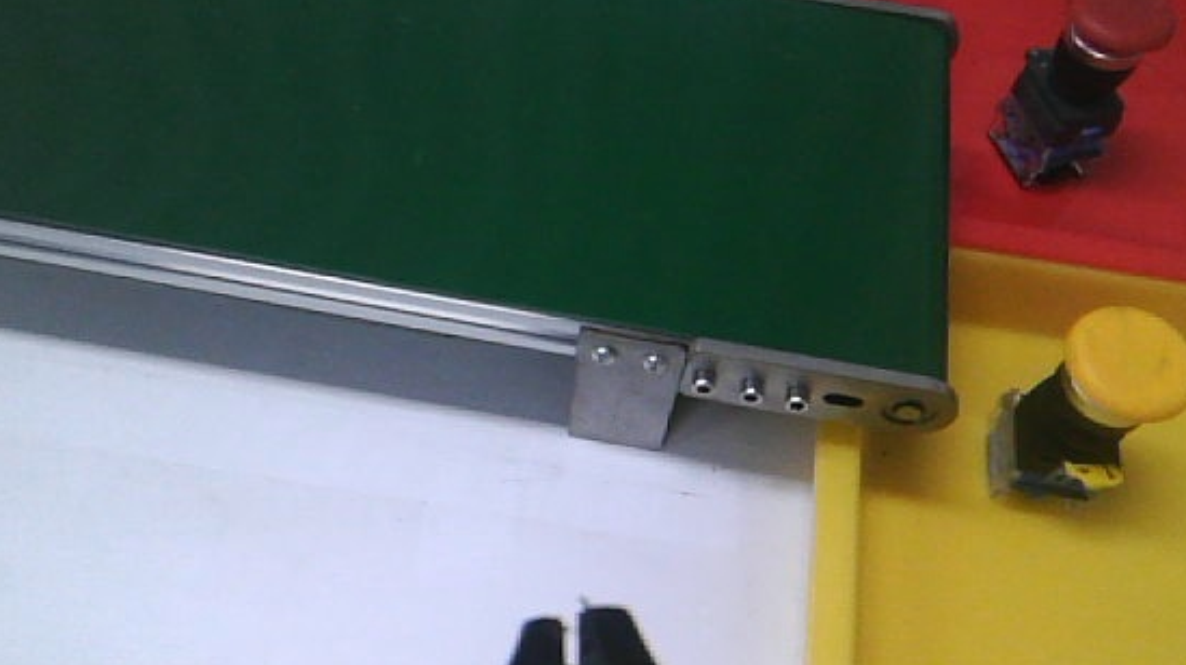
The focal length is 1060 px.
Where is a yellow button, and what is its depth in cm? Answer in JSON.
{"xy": [1133, 372], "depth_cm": 31.2}
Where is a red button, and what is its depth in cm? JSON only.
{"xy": [1120, 11], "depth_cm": 37.7}
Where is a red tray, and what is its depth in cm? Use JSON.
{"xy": [1171, 204], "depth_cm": 43.7}
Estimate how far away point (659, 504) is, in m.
0.366
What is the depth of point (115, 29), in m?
0.359
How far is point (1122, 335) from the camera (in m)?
0.317
